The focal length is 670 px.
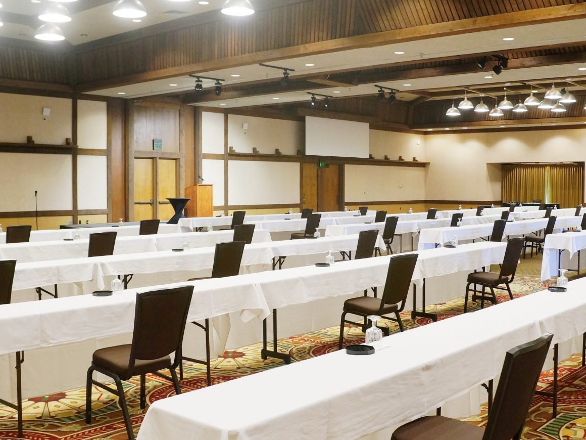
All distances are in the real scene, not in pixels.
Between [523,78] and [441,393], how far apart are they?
11.5m

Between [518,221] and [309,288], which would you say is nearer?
[309,288]

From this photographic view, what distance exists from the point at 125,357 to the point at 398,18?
637 centimetres

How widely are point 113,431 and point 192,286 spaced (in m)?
1.07

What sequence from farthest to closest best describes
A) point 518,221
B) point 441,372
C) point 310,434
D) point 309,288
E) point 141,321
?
point 518,221, point 309,288, point 141,321, point 441,372, point 310,434

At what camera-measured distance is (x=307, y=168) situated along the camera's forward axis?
20.5 meters

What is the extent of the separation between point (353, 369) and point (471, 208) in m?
21.8

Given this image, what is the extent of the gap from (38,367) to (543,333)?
346cm

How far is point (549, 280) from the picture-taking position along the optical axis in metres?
10.1

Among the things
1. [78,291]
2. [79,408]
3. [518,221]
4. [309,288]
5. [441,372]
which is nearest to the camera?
[441,372]

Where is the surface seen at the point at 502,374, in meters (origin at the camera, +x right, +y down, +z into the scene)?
(0.81, 0.60, 2.55)

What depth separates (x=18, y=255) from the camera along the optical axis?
26.3ft

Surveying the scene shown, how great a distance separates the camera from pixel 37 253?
8.19 meters

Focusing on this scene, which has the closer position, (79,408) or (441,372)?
(441,372)

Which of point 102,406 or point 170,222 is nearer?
point 102,406

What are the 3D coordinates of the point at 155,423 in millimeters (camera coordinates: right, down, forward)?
(-524, 775, 2585)

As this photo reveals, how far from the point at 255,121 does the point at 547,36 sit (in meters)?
11.1

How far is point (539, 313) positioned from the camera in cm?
417

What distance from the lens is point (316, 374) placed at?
3.00 m

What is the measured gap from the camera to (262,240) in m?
10.8

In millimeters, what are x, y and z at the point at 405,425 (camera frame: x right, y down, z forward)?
(513, 936, 3039)

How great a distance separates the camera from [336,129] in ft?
67.8

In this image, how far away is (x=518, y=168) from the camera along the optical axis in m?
23.4
